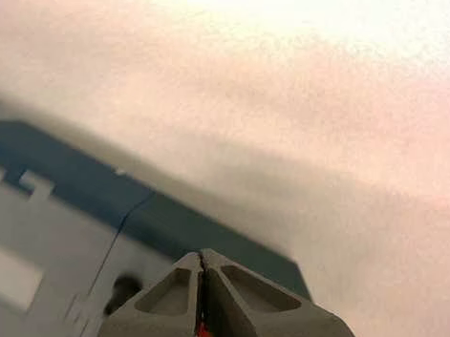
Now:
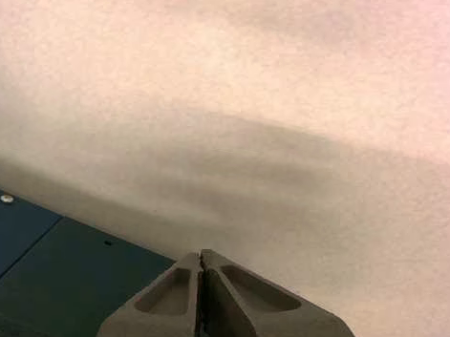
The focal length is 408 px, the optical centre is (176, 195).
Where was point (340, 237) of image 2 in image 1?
[359, 223]
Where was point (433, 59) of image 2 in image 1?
[425, 100]
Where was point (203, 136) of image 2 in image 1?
[264, 142]
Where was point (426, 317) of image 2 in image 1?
[423, 292]
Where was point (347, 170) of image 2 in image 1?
[365, 173]
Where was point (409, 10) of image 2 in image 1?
[408, 67]
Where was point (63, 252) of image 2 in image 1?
[166, 206]
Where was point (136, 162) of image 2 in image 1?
[213, 157]
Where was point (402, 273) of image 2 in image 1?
[404, 255]
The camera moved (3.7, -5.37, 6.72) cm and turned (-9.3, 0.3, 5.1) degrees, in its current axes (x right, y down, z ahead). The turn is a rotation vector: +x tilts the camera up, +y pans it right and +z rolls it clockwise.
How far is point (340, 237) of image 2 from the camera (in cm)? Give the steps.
Match in image 1: (359, 223)
Lens distortion: small
Corrected for the turn = (359, 223) rotated by (9.3, -0.3, -5.1) degrees = (356, 140)
Disparity in y = 140 - 237 = -97 px
Pixels from centre = 140 - 195 = -55 px
Depth = (focal length × move down - pixels from centre × move ahead) / disparity = (408 × (-5.37) - (-55) × 6.72) / (-97) = (-2190.96 - (-369.6)) / (-97) = -1821.36 / (-97) = 18.8 cm
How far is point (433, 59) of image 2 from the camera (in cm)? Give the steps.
Match in image 1: (425, 100)
Lens distortion: small
Corrected for the turn = (425, 100) rotated by (9.3, -0.3, -5.1) degrees = (423, 4)
Disparity in y = 4 - 59 = -55 px
Pixels from centre = 4 - 195 = -191 px
Depth = (focal length × move down - pixels from centre × move ahead) / disparity = (408 × (-5.37) - (-191) × 6.72) / (-55) = (-2190.96 - (-1283.52)) / (-55) = -907.44 / (-55) = 16.5 cm
